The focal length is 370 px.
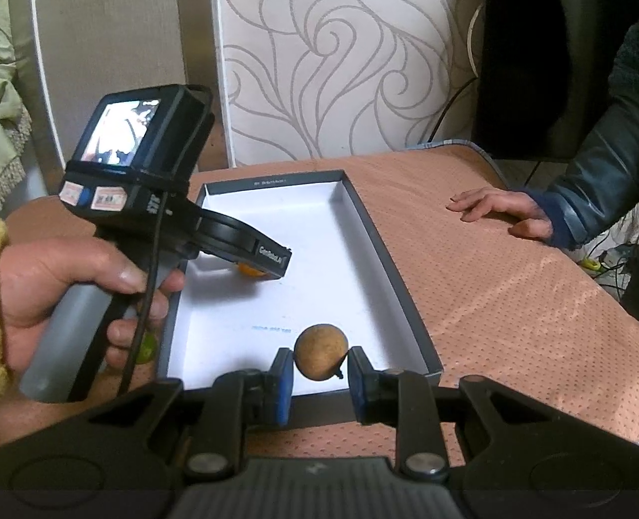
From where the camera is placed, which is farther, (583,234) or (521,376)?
(583,234)

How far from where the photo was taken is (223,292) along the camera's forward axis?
331 mm

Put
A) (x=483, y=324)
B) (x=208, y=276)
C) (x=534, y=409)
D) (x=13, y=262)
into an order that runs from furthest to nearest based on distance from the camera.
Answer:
(x=208, y=276) → (x=483, y=324) → (x=13, y=262) → (x=534, y=409)

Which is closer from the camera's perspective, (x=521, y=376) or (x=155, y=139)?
(x=155, y=139)

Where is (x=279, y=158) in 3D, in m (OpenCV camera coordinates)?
(-0.077, -0.198, 0.710)

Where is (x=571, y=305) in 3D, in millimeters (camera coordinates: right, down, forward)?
(248, 44, 303)

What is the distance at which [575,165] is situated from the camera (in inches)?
15.26

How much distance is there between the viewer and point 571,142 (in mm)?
630

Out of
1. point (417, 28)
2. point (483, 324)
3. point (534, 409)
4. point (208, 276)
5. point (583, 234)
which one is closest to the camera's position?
point (534, 409)

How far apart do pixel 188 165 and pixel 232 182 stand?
0.852 ft

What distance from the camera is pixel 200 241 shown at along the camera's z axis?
0.199 m

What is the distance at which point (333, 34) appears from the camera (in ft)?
1.903

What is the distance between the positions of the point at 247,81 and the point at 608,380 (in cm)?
67.7

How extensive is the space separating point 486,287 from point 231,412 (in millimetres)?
313

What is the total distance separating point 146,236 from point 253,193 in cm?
26.9

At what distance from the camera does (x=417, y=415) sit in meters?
0.074

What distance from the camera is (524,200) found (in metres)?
0.405

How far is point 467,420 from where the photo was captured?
7.8 centimetres

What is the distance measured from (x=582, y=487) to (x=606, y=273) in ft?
3.997

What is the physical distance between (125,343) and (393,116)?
647mm

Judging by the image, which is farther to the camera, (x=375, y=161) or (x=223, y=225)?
(x=375, y=161)

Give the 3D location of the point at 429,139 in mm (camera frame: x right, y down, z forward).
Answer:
(213, -233, 677)

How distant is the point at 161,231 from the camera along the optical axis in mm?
179
